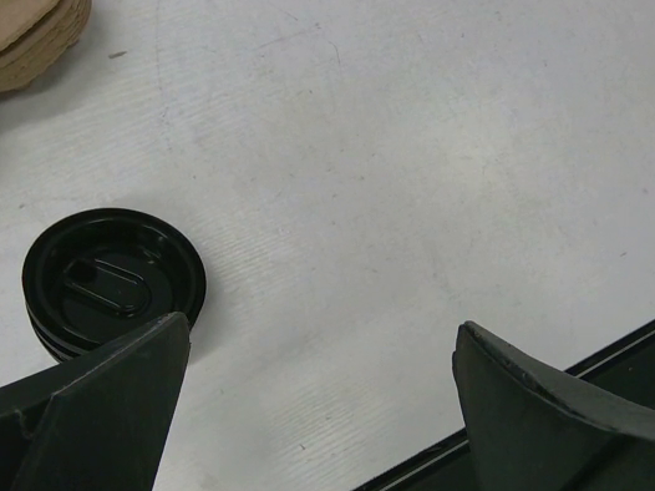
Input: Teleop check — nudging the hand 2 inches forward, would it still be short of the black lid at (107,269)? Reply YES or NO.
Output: YES
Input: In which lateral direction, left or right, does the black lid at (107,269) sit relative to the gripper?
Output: left
